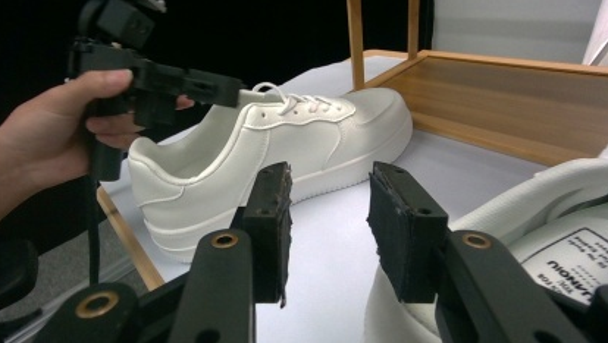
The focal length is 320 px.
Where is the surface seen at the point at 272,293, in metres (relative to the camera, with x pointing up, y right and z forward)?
(-0.031, -0.008, 0.080)

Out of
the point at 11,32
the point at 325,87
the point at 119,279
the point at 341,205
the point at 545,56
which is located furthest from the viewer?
the point at 545,56

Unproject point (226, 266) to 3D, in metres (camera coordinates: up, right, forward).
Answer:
(-0.019, -0.015, 0.062)

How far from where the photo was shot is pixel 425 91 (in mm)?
434

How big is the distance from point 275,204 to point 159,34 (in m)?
1.23

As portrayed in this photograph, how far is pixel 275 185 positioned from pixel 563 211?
0.523 ft

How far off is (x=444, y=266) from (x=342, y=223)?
0.20 meters

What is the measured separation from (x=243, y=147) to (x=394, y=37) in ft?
5.81

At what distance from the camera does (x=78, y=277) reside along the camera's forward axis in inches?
47.65

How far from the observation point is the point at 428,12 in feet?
5.89

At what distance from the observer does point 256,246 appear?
76 millimetres

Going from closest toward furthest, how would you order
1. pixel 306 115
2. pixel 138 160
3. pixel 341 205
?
pixel 138 160
pixel 306 115
pixel 341 205

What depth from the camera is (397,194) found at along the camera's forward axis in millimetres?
84

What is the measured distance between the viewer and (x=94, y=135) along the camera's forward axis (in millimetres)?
273

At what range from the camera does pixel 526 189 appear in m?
0.14

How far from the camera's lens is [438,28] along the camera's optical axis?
72.05 inches

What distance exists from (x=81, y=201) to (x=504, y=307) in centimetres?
155.4

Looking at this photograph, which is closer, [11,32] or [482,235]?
[482,235]

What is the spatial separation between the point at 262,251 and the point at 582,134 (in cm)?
36.3

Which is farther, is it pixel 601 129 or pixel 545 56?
pixel 545 56

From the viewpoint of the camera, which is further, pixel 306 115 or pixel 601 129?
pixel 601 129

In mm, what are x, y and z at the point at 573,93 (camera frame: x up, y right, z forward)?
(91, 311, 366)

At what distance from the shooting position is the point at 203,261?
0.06 m
